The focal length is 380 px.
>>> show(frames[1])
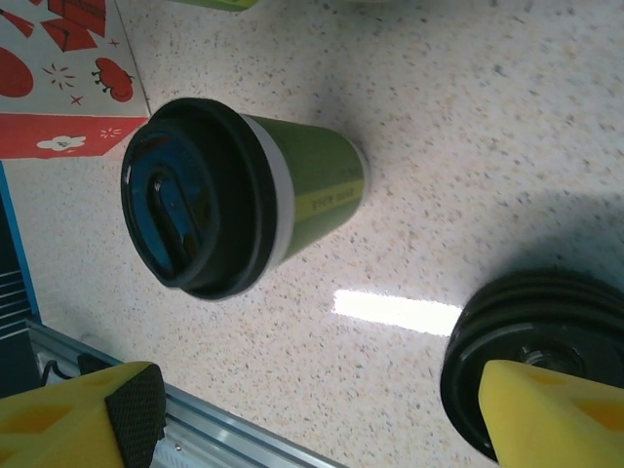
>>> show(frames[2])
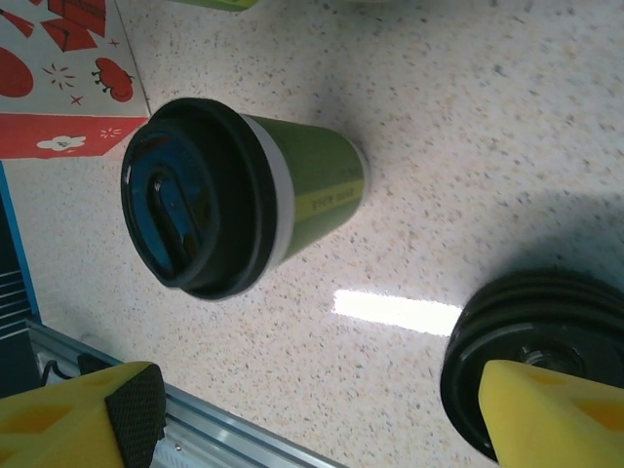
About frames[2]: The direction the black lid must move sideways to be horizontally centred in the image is right.
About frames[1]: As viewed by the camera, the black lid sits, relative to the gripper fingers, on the left.
